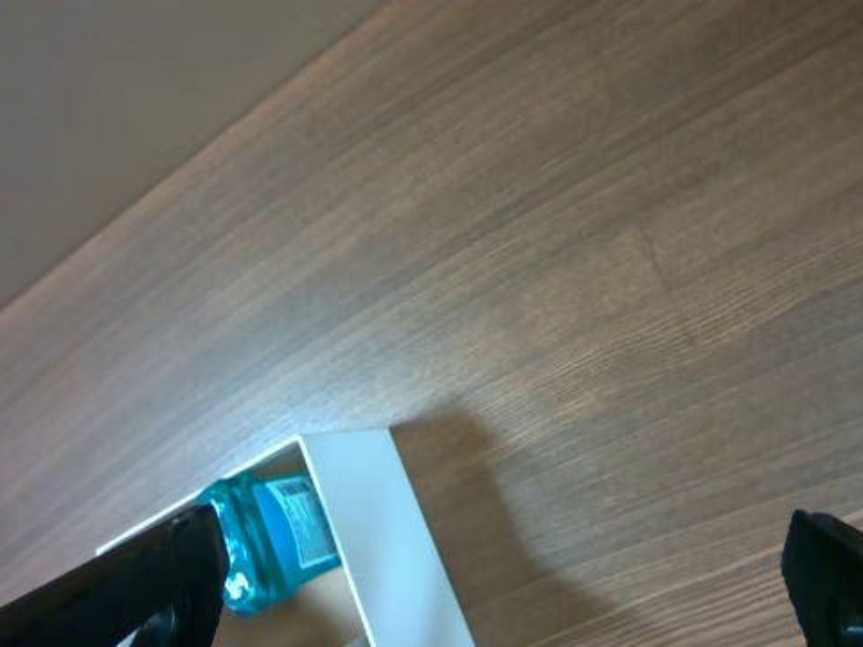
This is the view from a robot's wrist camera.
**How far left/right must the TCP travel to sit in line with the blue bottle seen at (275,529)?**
Around 14.5 centimeters to the left.

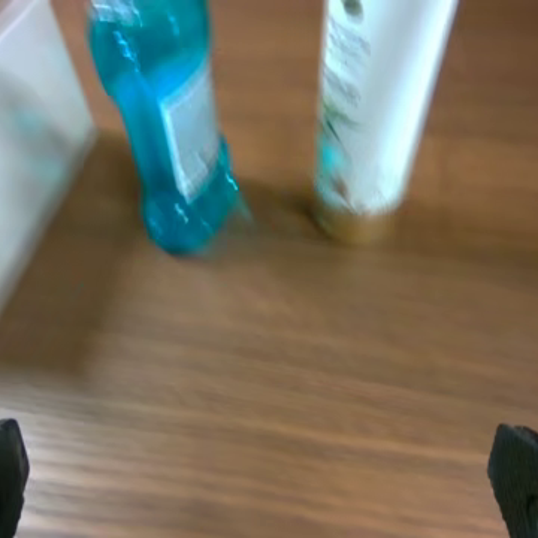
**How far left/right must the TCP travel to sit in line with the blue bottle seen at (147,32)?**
Around 4.9 centimeters to the left.

